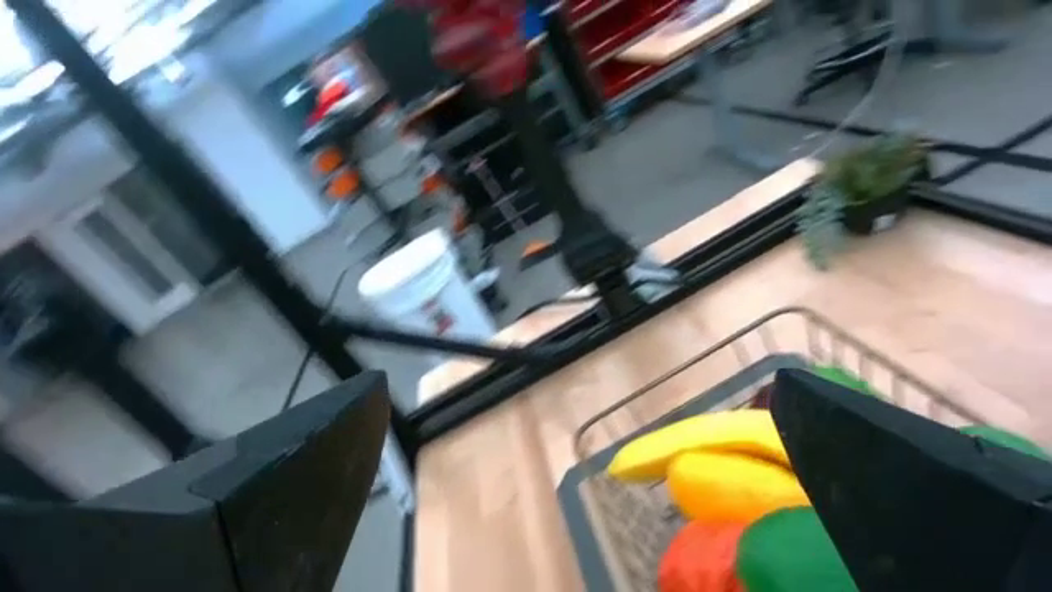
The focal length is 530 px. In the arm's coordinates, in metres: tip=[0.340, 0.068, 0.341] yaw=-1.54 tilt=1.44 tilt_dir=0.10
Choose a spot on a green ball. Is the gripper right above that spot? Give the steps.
Green ball: at (791, 561)
Going straight down, the gripper lands: below the picture
Gap right in the picture: about 0.018 m
Gap up in the picture: about 0.070 m
Picture right, in the arm's axes = (cos(yaw), sin(yaw)) = (cos(-1.54), sin(-1.54)) = (0.031, -1.000)
Picture up, in the arm's axes = (-sin(yaw), cos(yaw)) = (1.000, 0.031)
Move = gap right * picture right + gap up * picture up = 0.018 * (0.031, -1.000) + 0.070 * (1.000, 0.031) = (0.071, -0.016) m
New position = tip + move = (0.340, 0.068) + (0.071, -0.016) = (0.411, 0.052) m
Length of the move = sqrt(0.071^2 + (-0.016)^2) = 0.073 m
Lined up (within 0.02 m)? 0.073 >= 0.02, so no
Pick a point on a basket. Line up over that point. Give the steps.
Basket: at (622, 517)
Going straight down, the gripper lands: below the picture
Gap right in the picture: about -0.112 m
Gap up in the picture: about 0.257 m
Picture right, in the arm's axes = (cos(yaw), sin(yaw)) = (cos(-1.54), sin(-1.54)) = (0.031, -1.000)
Picture up, in the arm's axes = (-sin(yaw), cos(yaw)) = (1.000, 0.031)
Move = gap right * picture right + gap up * picture up = -0.112 * (0.031, -1.000) + 0.257 * (1.000, 0.031) = (0.254, 0.120) m
New position = tip + move = (0.340, 0.068) + (0.254, 0.120) = (0.594, 0.188) m
Length of the move = sqrt(0.254^2 + 0.120^2) = 0.281 m
Lined up before the move (within 0.02 m)? 0.281 >= 0.02, so no
